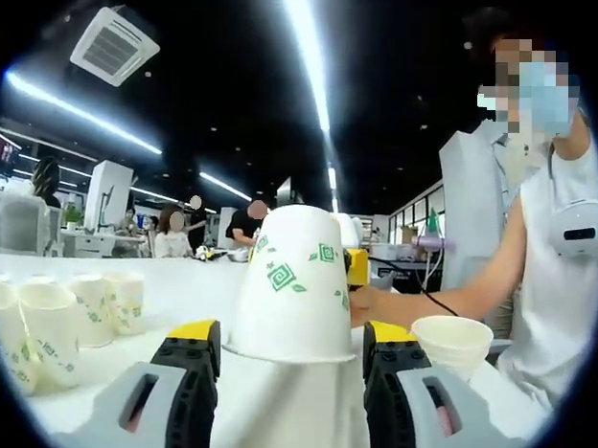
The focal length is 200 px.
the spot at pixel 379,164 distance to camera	3.75 meters
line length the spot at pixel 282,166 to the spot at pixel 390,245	2.74 meters
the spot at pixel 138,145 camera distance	2.95 meters
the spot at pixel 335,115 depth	2.53 meters
